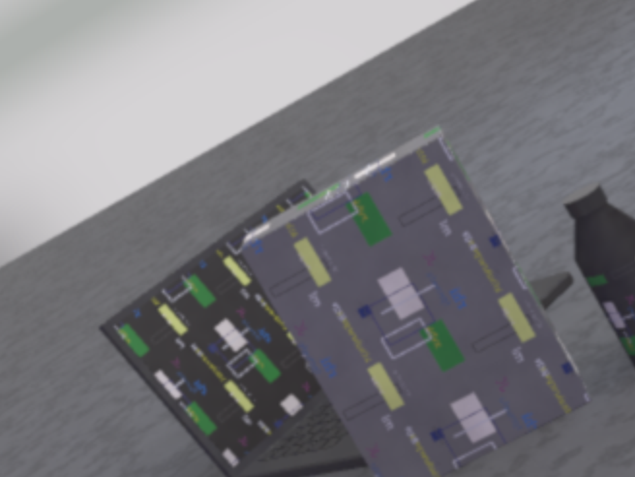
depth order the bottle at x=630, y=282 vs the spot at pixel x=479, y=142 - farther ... The spot at pixel x=479, y=142.
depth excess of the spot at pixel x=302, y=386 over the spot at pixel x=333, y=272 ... 37cm.
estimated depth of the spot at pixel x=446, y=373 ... 113cm.
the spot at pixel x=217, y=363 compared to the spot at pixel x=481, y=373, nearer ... The spot at pixel x=481, y=373.
